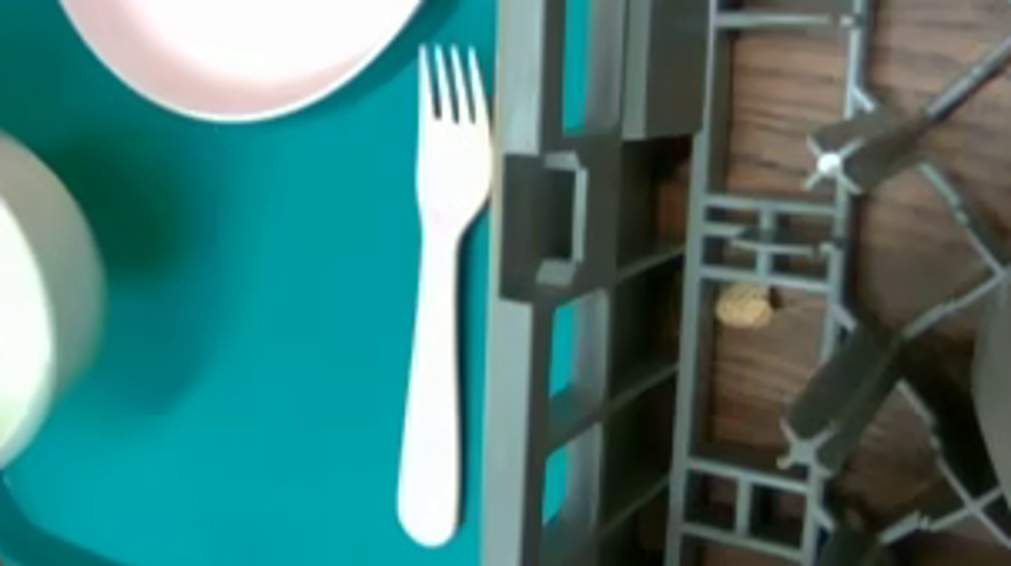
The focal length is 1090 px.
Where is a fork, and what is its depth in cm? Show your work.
Position in the image: (450, 82)
Edges: (435, 544), (458, 49)
Size in pixels = √((458 - 435)² + (544 - 49)²) = 496 px
Real size ≈ 15.7 cm
Distance = focal length × real size / size in pixels = 1090 × 15.7 / 496 = 34.5 cm
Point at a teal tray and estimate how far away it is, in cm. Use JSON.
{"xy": [189, 507], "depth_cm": 42.1}
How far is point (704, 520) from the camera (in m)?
0.29
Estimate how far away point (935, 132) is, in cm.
26.1
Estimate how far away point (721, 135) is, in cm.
28.3
